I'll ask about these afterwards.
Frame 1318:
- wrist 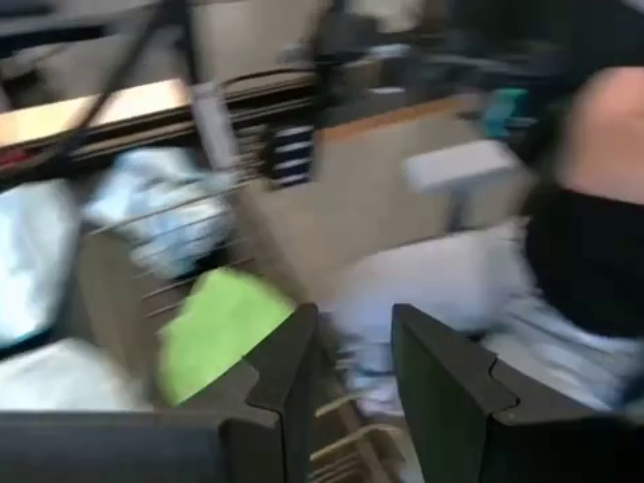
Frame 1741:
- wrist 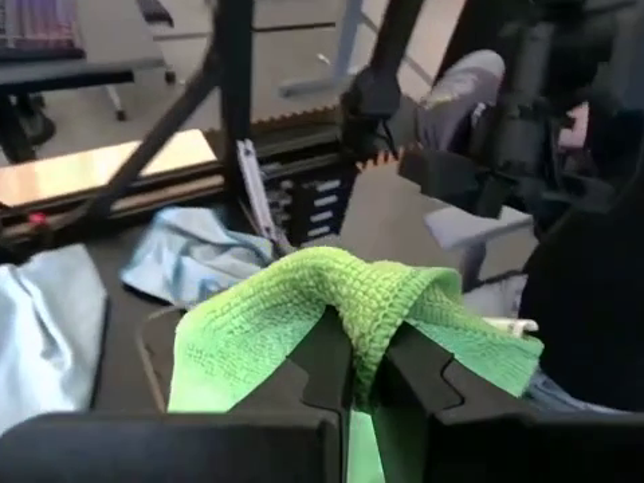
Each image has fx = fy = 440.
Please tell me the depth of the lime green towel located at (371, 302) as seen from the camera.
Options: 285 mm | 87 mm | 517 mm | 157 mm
87 mm
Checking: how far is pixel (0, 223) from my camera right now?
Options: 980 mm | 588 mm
588 mm
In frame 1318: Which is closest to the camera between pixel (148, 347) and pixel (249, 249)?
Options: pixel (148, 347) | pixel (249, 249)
pixel (148, 347)
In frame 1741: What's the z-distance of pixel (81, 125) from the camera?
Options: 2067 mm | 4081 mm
2067 mm
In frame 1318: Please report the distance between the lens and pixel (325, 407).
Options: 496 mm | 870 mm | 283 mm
496 mm
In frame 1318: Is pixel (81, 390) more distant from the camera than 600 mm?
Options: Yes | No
No
